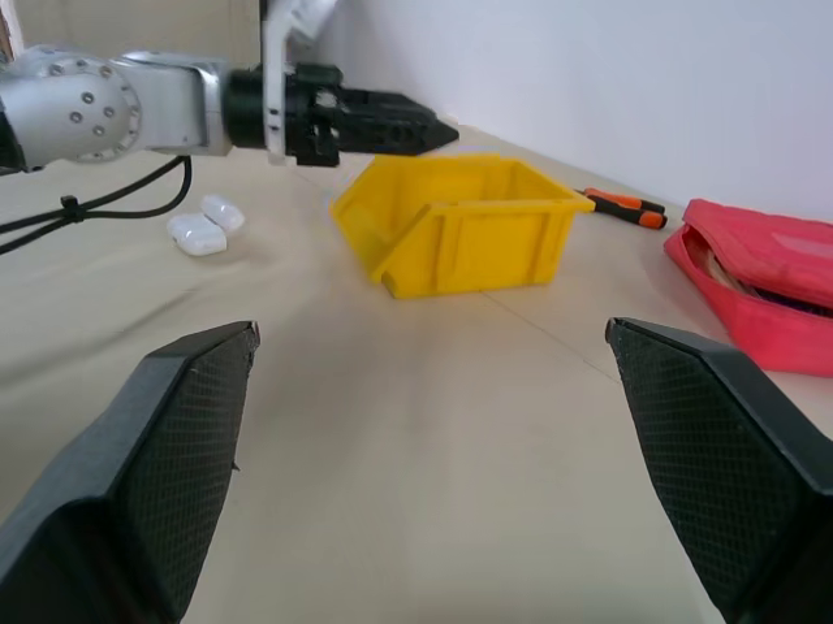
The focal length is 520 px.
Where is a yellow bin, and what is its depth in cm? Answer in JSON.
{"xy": [444, 224], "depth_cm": 38.7}
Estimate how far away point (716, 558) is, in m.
0.068
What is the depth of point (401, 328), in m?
0.385
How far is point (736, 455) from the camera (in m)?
0.064
